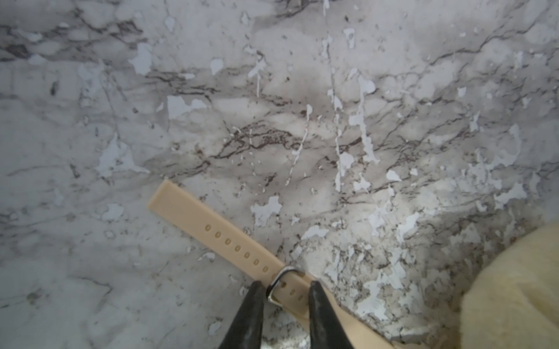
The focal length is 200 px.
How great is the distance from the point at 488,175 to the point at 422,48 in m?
0.09

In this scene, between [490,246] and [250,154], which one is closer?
[250,154]

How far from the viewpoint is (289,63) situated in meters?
0.10

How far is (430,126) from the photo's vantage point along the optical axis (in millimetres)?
114

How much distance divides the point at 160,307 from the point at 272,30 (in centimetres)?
13.3

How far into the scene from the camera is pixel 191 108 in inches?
3.51

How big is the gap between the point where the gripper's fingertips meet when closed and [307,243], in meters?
0.02

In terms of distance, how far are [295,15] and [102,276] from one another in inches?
5.63

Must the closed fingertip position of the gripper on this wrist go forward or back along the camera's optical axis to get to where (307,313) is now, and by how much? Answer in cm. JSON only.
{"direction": "back", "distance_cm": 2.4}

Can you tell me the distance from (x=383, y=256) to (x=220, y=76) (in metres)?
0.12

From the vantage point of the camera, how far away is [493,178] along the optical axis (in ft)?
0.41

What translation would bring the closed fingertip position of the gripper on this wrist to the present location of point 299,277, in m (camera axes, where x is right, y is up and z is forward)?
(0.009, 0.004, 0.002)

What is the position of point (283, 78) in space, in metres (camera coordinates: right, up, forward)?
(0.001, 0.046, 0.097)

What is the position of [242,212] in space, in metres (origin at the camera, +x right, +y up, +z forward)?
(-0.019, -0.016, 0.095)

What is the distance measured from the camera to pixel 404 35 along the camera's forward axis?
4.29 inches

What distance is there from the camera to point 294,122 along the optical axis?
99mm

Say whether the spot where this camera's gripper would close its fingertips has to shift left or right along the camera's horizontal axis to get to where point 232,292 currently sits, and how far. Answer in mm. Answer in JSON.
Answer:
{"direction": "left", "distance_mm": 24}

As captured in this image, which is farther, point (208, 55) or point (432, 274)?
point (432, 274)

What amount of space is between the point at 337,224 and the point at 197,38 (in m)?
0.11

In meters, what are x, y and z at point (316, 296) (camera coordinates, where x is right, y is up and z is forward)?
(0.014, -0.046, 0.081)

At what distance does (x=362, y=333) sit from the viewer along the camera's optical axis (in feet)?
0.35

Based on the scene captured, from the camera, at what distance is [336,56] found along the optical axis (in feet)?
0.33

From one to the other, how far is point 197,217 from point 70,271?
5.5 cm

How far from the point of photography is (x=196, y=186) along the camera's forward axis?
0.09m

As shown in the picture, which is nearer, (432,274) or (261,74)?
(261,74)
